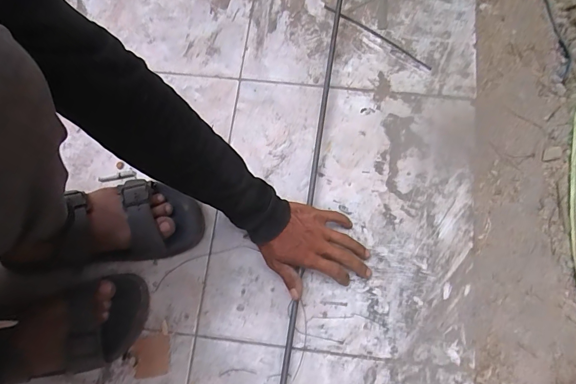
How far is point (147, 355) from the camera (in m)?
0.495
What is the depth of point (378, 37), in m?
0.611
